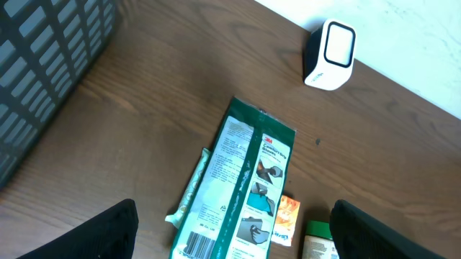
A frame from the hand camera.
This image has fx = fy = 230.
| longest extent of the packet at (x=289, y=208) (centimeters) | 7.3 |
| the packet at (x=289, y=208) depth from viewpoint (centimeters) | 39.2 |
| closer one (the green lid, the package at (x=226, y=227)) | package |
